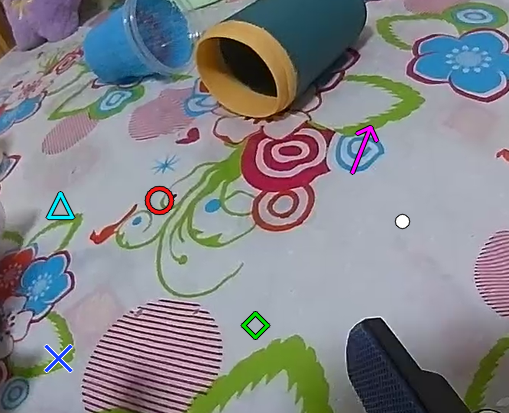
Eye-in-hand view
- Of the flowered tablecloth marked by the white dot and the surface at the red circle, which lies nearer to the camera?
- The flowered tablecloth marked by the white dot.
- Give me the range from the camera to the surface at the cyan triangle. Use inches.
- About 10.8 inches.
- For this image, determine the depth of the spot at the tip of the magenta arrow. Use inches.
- About 9.4 inches.
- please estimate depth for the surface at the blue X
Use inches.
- About 7.3 inches.
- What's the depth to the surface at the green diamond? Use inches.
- About 6.8 inches.
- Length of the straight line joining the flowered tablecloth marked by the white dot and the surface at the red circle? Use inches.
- About 5.0 inches.
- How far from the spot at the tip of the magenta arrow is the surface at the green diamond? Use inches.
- About 4.8 inches.
